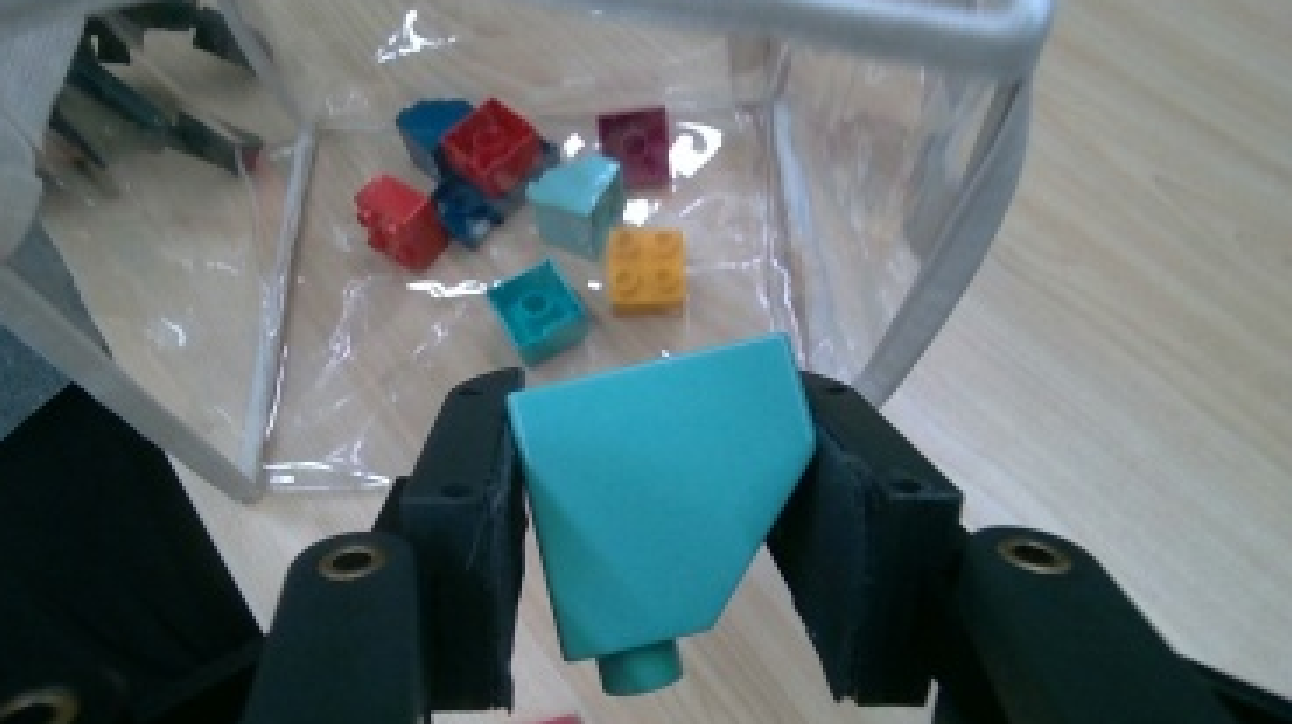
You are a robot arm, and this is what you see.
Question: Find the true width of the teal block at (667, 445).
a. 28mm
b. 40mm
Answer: a

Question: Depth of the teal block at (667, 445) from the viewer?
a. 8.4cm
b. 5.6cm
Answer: a

